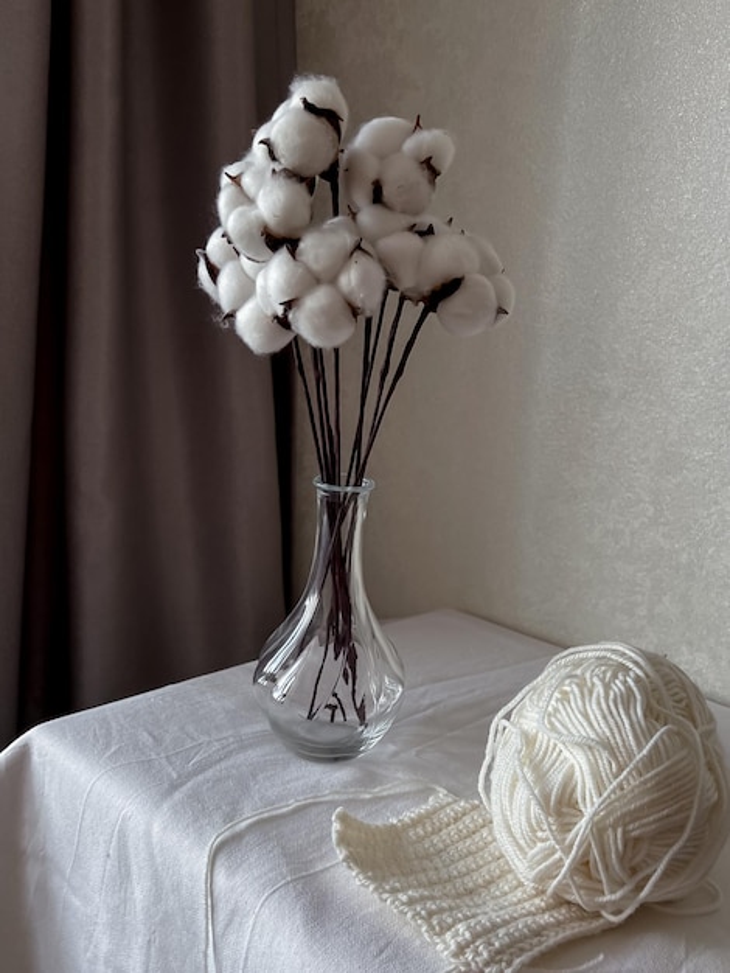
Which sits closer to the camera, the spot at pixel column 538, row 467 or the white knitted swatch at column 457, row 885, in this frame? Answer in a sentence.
The nearer one is the white knitted swatch at column 457, row 885.
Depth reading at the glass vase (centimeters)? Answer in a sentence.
It's about 116.4cm away.
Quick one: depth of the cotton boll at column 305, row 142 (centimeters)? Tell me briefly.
Depth: 103.0cm.
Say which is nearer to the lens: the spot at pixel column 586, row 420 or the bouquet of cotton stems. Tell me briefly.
The bouquet of cotton stems.
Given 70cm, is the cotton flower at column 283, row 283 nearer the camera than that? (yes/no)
no
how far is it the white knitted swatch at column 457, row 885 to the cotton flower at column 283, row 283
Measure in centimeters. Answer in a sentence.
It's about 42.2cm.
